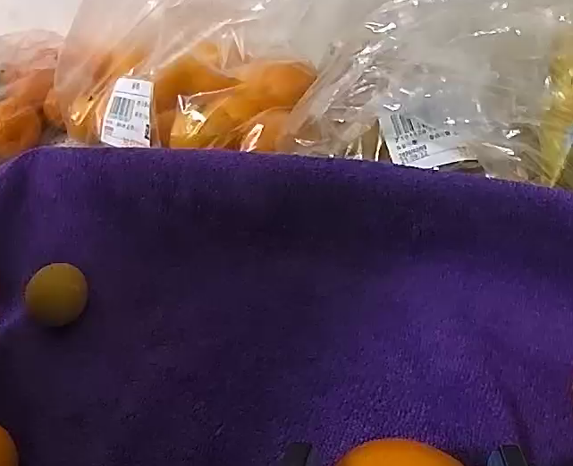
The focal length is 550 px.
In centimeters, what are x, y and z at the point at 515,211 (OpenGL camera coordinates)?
(7.2, 0.8, -16.6)

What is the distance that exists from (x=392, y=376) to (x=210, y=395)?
0.057 m

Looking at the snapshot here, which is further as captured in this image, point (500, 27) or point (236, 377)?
point (500, 27)

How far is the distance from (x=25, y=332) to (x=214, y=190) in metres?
0.095

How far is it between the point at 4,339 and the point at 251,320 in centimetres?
10.8

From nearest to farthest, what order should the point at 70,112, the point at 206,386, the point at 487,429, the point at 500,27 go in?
the point at 487,429, the point at 206,386, the point at 500,27, the point at 70,112

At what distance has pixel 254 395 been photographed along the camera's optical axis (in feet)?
0.536

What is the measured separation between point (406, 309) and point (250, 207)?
6.9cm

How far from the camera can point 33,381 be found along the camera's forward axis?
0.605ft

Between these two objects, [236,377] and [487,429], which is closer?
[487,429]

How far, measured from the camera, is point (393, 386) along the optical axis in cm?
15.6

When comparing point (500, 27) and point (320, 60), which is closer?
point (500, 27)

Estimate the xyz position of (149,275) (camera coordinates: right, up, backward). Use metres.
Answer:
(-0.054, -0.015, -0.212)

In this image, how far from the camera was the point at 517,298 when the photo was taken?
0.166m

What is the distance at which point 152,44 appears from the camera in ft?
0.935

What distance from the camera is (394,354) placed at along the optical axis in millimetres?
164

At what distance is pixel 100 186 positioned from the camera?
229mm

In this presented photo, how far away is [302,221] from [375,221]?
0.027 m

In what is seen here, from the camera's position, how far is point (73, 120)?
316mm

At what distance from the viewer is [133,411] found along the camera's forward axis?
0.546 feet

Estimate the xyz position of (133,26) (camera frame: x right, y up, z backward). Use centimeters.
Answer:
(-8.9, 11.7, -28.8)

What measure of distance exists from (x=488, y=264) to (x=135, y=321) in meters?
0.126

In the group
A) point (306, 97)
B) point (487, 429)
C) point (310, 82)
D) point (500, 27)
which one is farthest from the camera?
point (310, 82)
